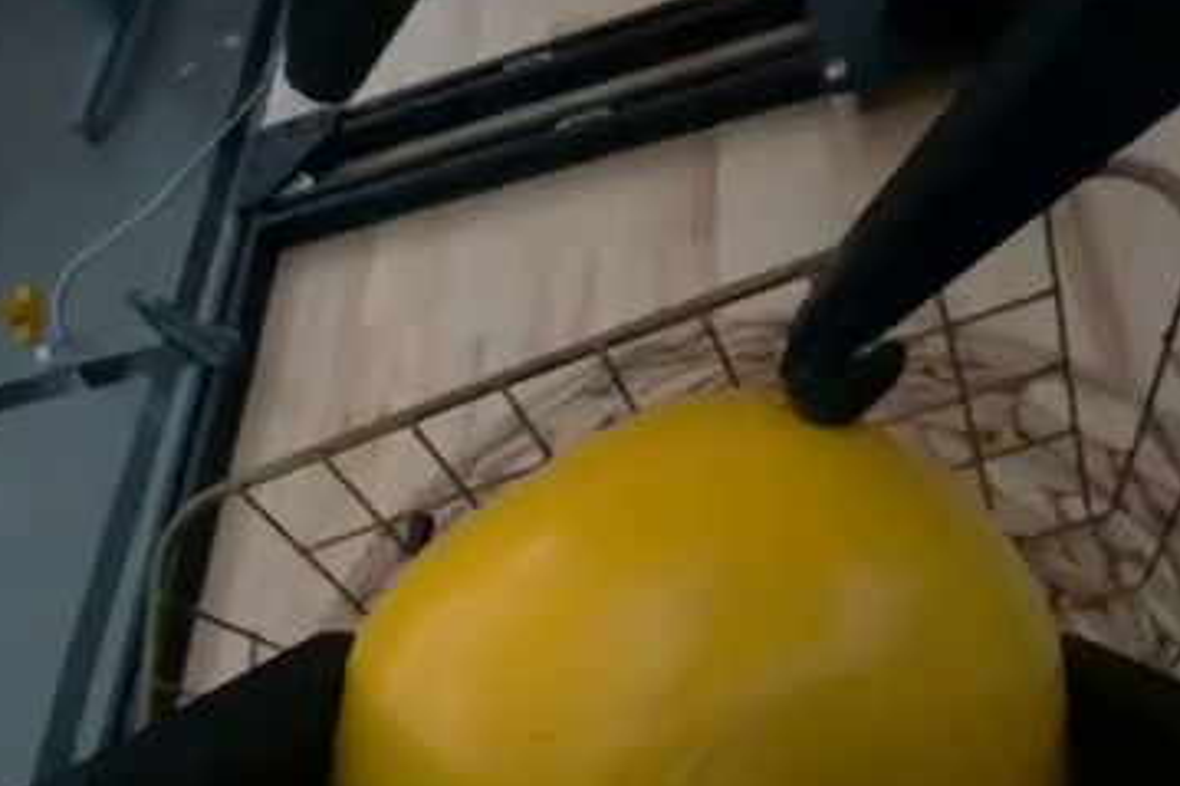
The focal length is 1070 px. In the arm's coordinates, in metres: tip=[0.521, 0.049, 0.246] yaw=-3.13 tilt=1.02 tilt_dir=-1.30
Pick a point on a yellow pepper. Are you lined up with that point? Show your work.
Yellow pepper: pixel (701, 725)
Going straight down, the gripper lands at: (714, 692)
Error right in the picture ≈ 0.006 m
Error up in the picture ≈ -0.014 m
Picture right, in the arm's axes = (cos(yaw), sin(yaw)) = (cos(-3.13), sin(-3.13)) = (-1.000, -0.012)
Picture up, in the arm's axes = (-sin(yaw), cos(yaw)) = (0.012, -1.000)
Move = error right × picture right + error up × picture up = 0.006 × (-1.000, -0.012) + (-0.014) × (0.012, -1.000) = (-0.006, 0.014) m
Target = tip + move = (0.521, 0.049) + (-0.006, 0.014) = (0.515, 0.063) m
Length of the move = √((-0.006)² + 0.014²) = 0.015 m
Lined up (within 0.02 m)? 0.015 < 0.02, so yes
